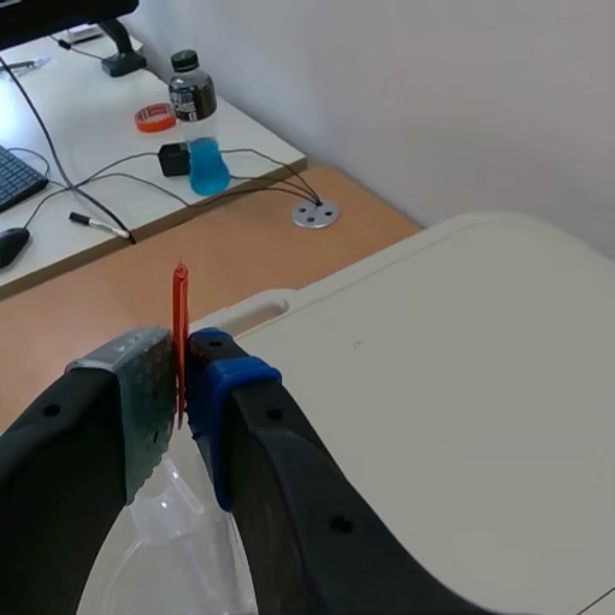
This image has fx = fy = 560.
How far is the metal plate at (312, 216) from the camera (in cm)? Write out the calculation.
True size: about 7.3 cm
Edge pixels: (292, 214), (339, 214)
Size in the image = 339 - 292 = 47 px
Depth = focal length * true size / size in the image = 560 * 7.3 / 47 = 87.0 cm
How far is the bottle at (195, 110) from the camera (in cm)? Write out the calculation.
True size: about 22.5 cm
Edge pixels: (184, 52), (212, 193)
Size in the image = sqrt((212 - 184)^2 + (193 - 52)^2) = 144 px
Depth = focal length * true size / size in the image = 560 * 22.5 / 144 = 87.5 cm
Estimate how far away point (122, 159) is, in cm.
107.1
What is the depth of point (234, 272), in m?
0.810
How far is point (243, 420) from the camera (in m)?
0.092
